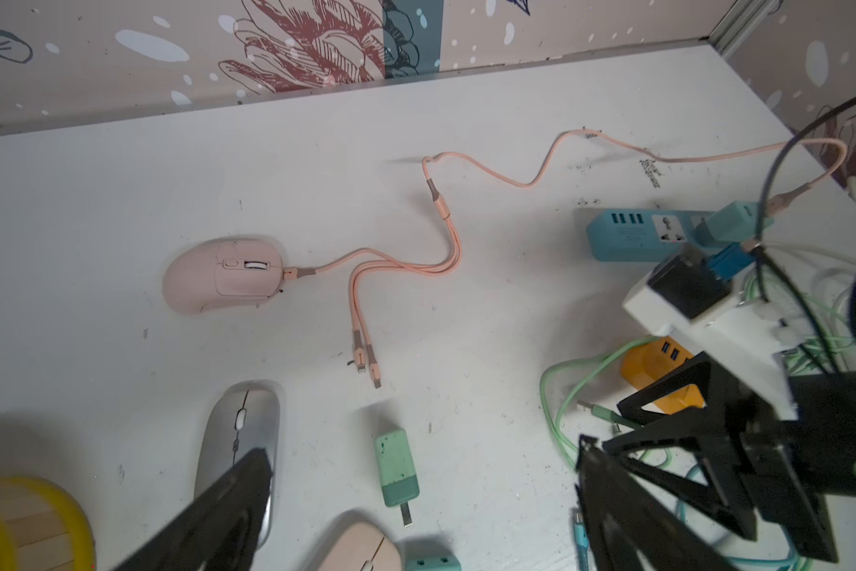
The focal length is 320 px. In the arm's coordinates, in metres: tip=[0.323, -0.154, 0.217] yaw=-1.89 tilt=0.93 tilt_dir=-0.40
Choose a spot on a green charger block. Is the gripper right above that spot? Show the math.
Green charger block: pixel (393, 449)
Spot straight below the gripper: (396, 454)
Gap right in the image ~ -0.003 m
Gap up in the image ~ 0.003 m
Image right, in the arm's axes = (cos(yaw), sin(yaw)) = (cos(-1.89), sin(-1.89)) = (-0.314, -0.949)
Image up, in the arm's axes = (-sin(yaw), cos(yaw)) = (0.949, -0.314)
Move = gap right * image right + gap up * image up = -0.003 * (-0.314, -0.949) + 0.003 * (0.949, -0.314) = (0.004, 0.002) m
Target = tip + move = (0.323, -0.154) + (0.004, 0.002) = (0.327, -0.152) m
Distance to move = sqrt(0.004**2 + 0.002**2) = 0.004 m
Lined up (within 0.02 m)? 0.004 < 0.02, so yes
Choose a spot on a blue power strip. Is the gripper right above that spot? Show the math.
Blue power strip: pixel (628, 235)
Spot straight below the gripper: (396, 454)
Gap right in the image ~ 0.250 m
Gap up in the image ~ 0.203 m
Image right, in the arm's axes = (cos(yaw), sin(yaw)) = (cos(-1.89), sin(-1.89)) = (-0.314, -0.949)
Image up, in the arm's axes = (-sin(yaw), cos(yaw)) = (0.949, -0.314)
Move = gap right * image right + gap up * image up = 0.250 * (-0.314, -0.949) + 0.203 * (0.949, -0.314) = (0.114, -0.301) m
Target = tip + move = (0.323, -0.154) + (0.114, -0.301) = (0.437, -0.455) m
Distance to move = sqrt(0.114**2 + (-0.301)**2) = 0.322 m
Lined up (within 0.02 m)? 0.322 >= 0.02, so no
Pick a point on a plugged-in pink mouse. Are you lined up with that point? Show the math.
Plugged-in pink mouse: pixel (231, 272)
Spot straight below the gripper: (396, 454)
Gap right in the image ~ -0.155 m
Gap up in the image ~ 0.138 m
Image right, in the arm's axes = (cos(yaw), sin(yaw)) = (cos(-1.89), sin(-1.89)) = (-0.314, -0.949)
Image up, in the arm's axes = (-sin(yaw), cos(yaw)) = (0.949, -0.314)
Move = gap right * image right + gap up * image up = -0.155 * (-0.314, -0.949) + 0.138 * (0.949, -0.314) = (0.180, 0.104) m
Target = tip + move = (0.323, -0.154) + (0.180, 0.104) = (0.503, -0.050) m
Distance to move = sqrt(0.180**2 + 0.104**2) = 0.208 m
Lined up (within 0.02 m)? 0.208 >= 0.02, so no
